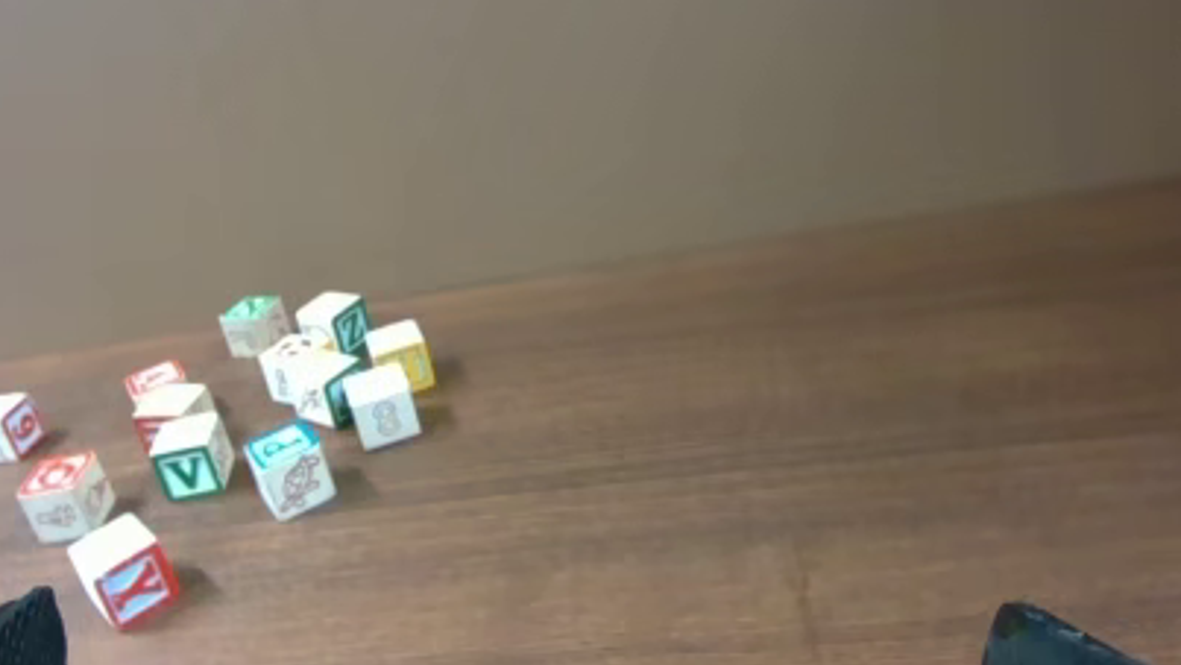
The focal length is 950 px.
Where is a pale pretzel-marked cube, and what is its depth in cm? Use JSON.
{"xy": [376, 388], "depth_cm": 47.7}
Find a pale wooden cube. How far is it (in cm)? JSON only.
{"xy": [65, 496], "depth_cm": 45.2}
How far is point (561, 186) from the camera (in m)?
0.617
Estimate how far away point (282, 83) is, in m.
0.593
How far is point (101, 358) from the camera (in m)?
0.655
